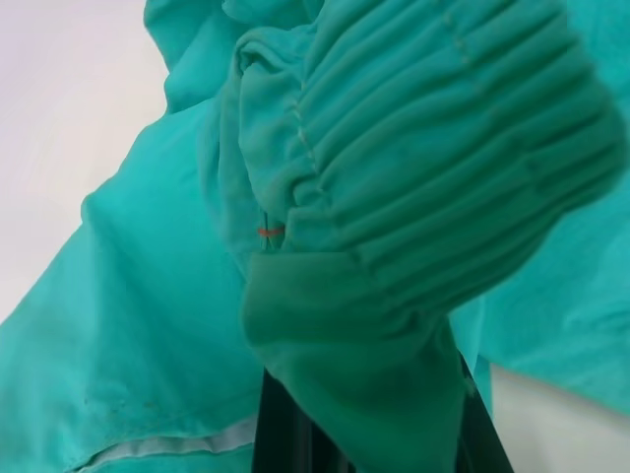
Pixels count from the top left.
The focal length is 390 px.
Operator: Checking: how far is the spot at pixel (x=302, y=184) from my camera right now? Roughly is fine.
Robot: 0.07 m
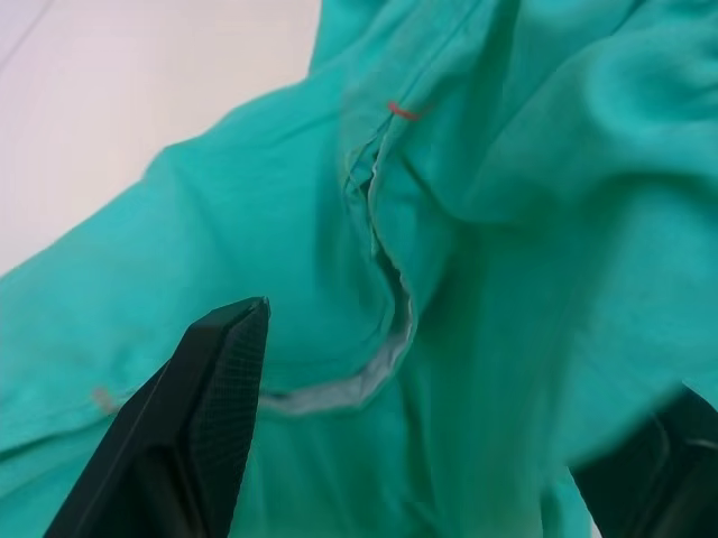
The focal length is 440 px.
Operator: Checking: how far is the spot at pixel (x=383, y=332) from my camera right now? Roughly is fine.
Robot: 0.13 m
